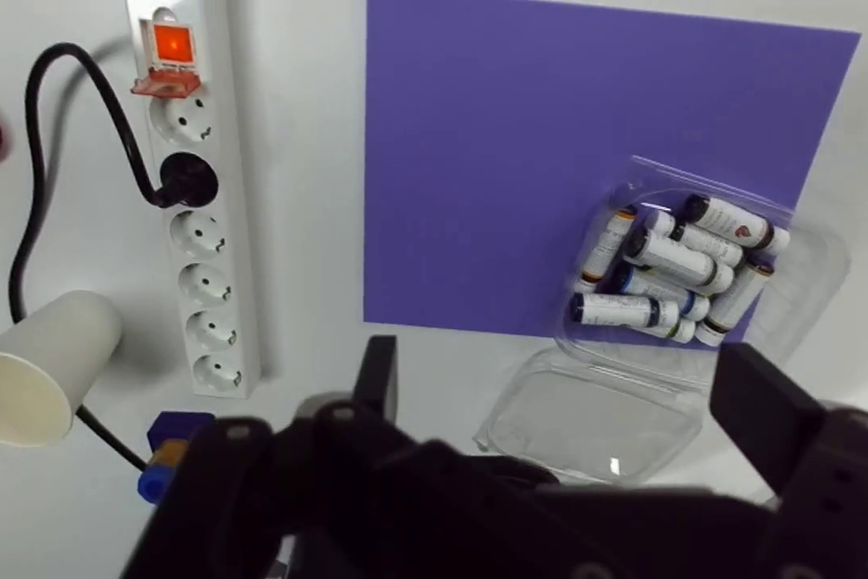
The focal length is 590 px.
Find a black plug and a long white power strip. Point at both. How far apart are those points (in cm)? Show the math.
Black plug: pixel (190, 178), depth ≈ 40.1 cm
Long white power strip: pixel (200, 259), depth ≈ 44.1 cm
Difference across the image ≈ 5.3 cm
Depth difference = 44.1 - 40.1 = 4.0 cm
Straight-line distance = √(difference across the image² + depth difference²) = √(5.3² + 4.0²) = 6.6 cm
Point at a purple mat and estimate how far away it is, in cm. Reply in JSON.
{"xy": [477, 162], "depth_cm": 43.9}
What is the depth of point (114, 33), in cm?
39.8
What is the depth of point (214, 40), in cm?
37.0
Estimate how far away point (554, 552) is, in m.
0.072
